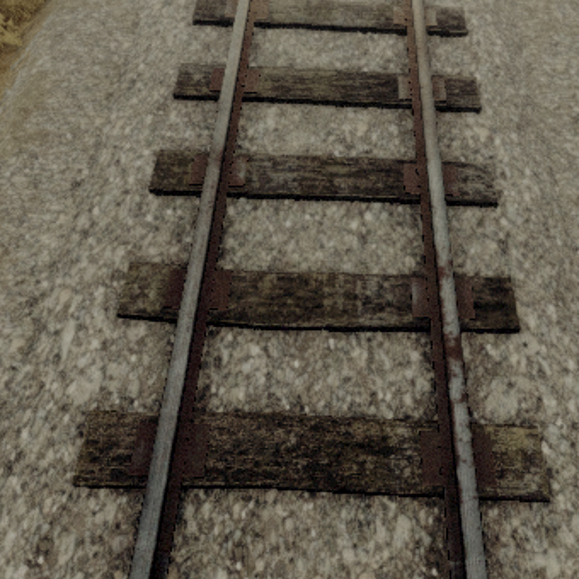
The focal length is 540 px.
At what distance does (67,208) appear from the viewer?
4123 millimetres

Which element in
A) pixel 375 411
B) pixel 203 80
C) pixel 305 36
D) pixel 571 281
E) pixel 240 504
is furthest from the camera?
pixel 305 36

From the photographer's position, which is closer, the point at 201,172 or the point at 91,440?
the point at 91,440

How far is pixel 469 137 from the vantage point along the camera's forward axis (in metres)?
4.19

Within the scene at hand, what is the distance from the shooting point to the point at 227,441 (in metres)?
3.02

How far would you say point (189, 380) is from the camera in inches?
125

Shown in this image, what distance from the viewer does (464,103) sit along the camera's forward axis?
430cm

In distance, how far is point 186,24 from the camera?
16.3 feet

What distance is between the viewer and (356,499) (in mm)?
2895

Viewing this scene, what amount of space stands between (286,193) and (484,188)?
1.44 meters

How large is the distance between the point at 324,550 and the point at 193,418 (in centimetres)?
98

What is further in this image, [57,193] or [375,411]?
[57,193]

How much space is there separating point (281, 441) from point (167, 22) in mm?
3984

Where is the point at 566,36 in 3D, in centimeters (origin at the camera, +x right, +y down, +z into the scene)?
(270, -246, 504)

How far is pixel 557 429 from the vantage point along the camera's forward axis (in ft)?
9.95

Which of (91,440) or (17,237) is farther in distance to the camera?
(17,237)

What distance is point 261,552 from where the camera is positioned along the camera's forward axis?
279 cm

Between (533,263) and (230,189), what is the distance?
2172 millimetres

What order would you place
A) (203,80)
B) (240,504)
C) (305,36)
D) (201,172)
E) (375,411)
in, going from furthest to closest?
(305,36) > (203,80) > (201,172) > (375,411) > (240,504)

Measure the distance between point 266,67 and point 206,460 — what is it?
3.22 metres

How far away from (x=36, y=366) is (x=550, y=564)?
3073 millimetres

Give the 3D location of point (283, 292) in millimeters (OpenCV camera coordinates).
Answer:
(-26, 11, 3475)

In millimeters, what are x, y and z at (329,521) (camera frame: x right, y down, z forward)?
(217, 1196, 2847)
